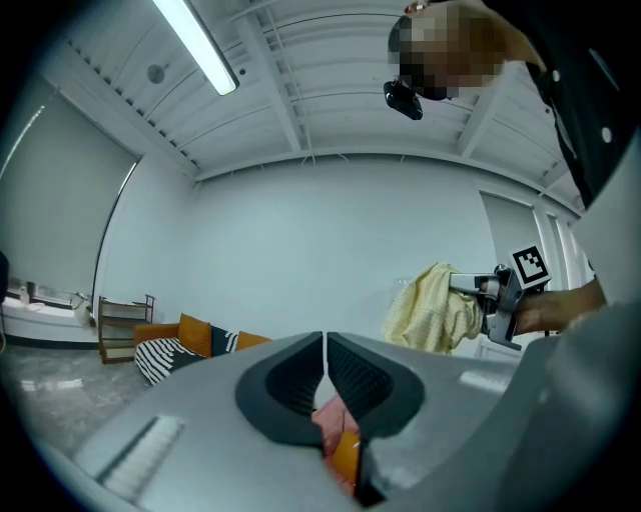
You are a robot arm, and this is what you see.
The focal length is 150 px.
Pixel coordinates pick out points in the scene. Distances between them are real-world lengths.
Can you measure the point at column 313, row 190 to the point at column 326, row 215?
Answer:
1.1 ft
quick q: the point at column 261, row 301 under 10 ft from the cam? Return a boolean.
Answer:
true
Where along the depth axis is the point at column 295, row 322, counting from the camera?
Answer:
4.0 ft
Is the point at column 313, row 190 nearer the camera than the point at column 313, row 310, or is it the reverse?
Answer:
the point at column 313, row 310
